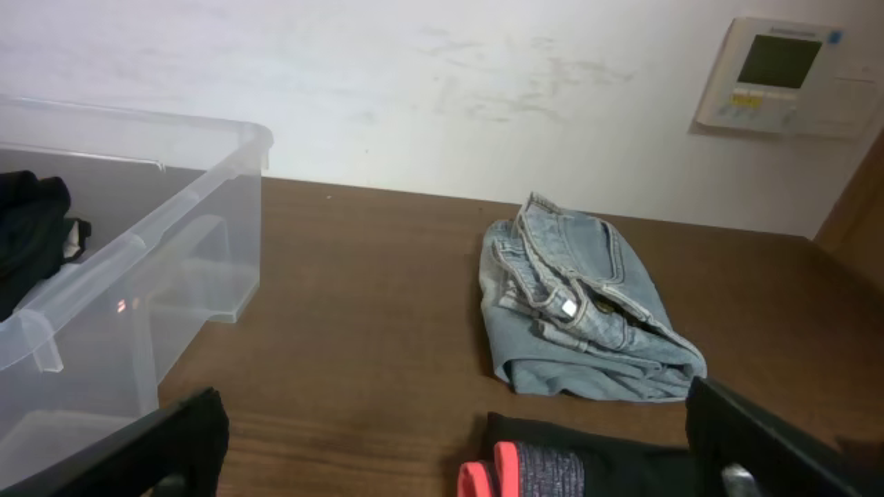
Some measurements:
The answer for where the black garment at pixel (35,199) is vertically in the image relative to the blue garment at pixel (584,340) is up.
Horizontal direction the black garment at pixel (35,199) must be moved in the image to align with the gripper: right.
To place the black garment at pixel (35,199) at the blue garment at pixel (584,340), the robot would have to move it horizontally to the right in the image.
